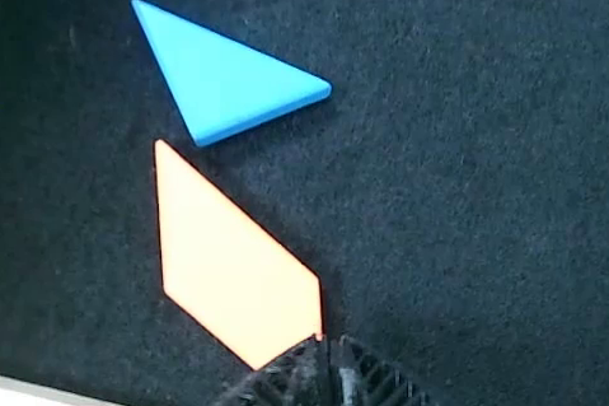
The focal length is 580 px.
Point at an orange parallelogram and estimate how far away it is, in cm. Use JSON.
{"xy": [230, 266], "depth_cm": 13.8}
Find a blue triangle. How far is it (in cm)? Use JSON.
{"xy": [225, 70], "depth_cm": 13.6}
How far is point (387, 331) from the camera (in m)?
0.147
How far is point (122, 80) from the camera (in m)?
0.141
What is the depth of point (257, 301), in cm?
13.9
